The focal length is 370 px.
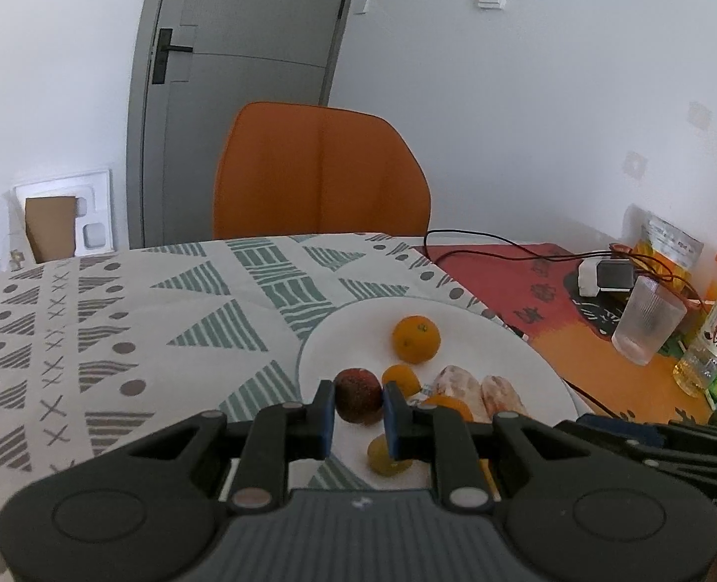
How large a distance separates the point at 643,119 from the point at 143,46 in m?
1.584

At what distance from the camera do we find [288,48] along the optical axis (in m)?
1.317

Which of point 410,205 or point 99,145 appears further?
point 99,145

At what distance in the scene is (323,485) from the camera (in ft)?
0.622

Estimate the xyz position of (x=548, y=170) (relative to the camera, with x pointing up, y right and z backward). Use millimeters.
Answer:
(292, 454, -771)

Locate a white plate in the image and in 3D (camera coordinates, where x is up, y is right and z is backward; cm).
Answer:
[504, 363], at (-6.0, 12.3, -29.1)

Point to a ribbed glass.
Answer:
(649,318)

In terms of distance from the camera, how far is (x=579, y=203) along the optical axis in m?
0.716

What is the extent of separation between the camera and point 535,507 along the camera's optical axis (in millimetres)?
51

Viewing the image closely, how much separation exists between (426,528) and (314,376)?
177 millimetres

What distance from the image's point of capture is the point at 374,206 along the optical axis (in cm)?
77.5

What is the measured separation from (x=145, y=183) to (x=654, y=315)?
164.0cm

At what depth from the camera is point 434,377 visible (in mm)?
285

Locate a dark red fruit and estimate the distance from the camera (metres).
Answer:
(358, 401), 0.138 metres

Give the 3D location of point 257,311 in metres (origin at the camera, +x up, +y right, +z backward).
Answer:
(-0.017, -0.088, -0.315)

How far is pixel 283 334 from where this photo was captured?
0.296m

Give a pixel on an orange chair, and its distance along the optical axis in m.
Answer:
[320, 169], 0.723 m

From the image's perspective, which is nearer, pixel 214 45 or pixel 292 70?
pixel 214 45

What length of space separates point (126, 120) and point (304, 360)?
1.445 meters

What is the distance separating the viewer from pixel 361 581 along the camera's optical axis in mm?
40

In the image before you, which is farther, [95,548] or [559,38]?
[559,38]
